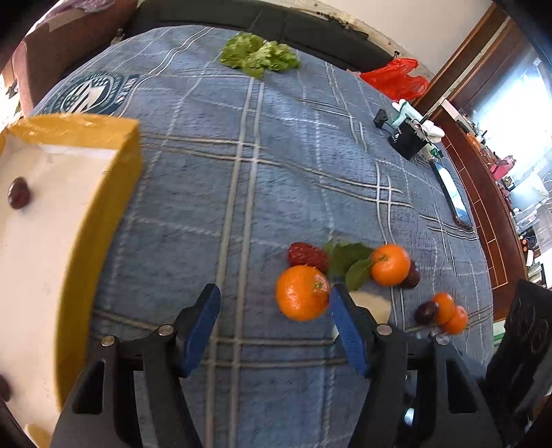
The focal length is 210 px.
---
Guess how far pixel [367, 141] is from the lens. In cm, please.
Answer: roughly 26.2 centimeters
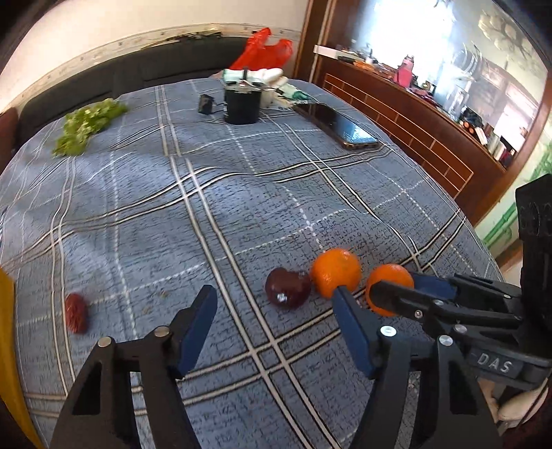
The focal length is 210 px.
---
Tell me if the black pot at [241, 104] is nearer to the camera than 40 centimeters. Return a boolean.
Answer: true
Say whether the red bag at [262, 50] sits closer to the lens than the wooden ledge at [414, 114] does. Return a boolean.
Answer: false
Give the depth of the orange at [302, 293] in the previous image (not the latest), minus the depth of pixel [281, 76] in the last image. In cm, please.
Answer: -15.4 centimeters
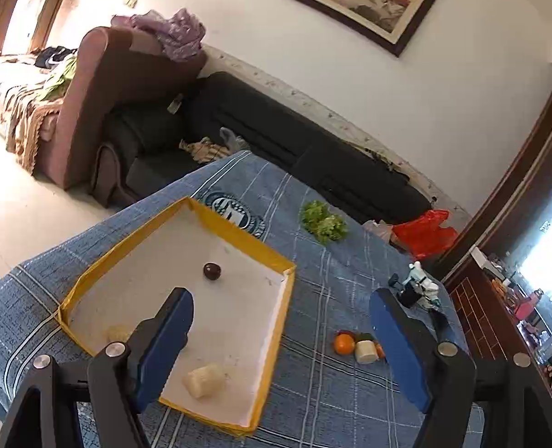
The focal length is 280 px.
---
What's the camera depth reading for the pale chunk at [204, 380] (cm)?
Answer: roughly 25.1 centimeters
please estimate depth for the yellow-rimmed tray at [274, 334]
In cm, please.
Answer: roughly 36.0 centimeters
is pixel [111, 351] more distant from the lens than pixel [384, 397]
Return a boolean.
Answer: false
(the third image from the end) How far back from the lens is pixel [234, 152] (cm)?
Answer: roughly 17.5 centimeters
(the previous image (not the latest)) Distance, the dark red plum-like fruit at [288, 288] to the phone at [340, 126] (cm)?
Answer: roughly 28.9 centimeters
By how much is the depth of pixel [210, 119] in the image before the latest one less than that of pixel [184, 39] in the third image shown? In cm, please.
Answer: 90.7 centimeters
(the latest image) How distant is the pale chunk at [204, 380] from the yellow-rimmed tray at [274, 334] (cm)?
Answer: roughly 13.1 centimeters
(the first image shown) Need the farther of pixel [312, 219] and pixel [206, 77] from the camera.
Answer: pixel [206, 77]
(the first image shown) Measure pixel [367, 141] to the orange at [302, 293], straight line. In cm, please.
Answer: roughly 24.6 centimeters
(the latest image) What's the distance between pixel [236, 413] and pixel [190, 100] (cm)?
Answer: roughly 175.8 centimeters
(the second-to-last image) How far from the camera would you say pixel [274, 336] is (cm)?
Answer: roughly 12.5 centimeters
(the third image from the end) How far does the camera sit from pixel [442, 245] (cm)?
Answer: roughly 23.8 centimeters
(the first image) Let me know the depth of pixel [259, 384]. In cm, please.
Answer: roughly 10.9 centimeters
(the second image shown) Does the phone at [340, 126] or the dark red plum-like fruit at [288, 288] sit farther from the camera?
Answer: the phone
